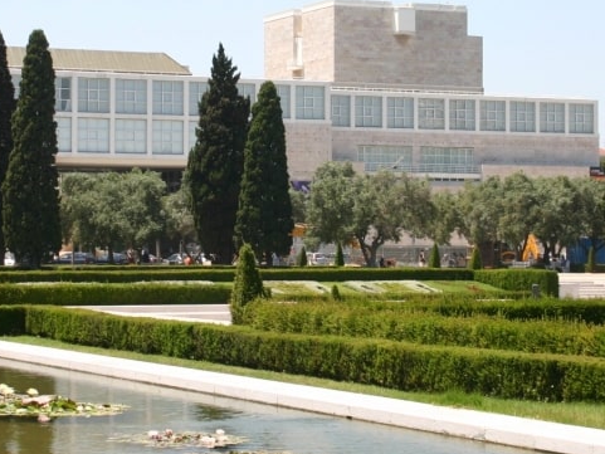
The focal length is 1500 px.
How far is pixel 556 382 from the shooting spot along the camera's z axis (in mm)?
16641

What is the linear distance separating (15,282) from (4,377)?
23434 mm

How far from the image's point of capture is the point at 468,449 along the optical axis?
1331 centimetres

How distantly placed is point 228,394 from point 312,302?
21.0 ft

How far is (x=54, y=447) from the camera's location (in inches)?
528

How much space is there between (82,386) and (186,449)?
588 cm

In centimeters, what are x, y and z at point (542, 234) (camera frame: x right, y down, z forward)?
(1274, 39, 8040)

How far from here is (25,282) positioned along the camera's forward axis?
43.9 m

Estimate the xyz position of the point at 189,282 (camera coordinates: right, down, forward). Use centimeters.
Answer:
(-342, 167, 4531)

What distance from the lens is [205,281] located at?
48.0 metres

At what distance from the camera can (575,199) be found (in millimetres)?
80393

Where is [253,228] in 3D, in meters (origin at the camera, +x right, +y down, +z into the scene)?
(-2.00, 0.05, 61.11)

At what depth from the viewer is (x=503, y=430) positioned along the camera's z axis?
1359 centimetres

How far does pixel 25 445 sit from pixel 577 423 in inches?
206

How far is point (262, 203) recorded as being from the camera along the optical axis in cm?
6121

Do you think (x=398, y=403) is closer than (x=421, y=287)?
Yes

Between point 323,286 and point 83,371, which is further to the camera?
point 323,286

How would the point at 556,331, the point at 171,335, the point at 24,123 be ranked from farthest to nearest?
the point at 24,123 > the point at 171,335 > the point at 556,331

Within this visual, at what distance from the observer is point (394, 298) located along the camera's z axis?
35929 millimetres

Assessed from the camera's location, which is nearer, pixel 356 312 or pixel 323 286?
pixel 356 312

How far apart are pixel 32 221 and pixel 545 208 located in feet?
106

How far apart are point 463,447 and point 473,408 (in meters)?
2.53

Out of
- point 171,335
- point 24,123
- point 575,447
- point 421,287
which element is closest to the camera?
point 575,447
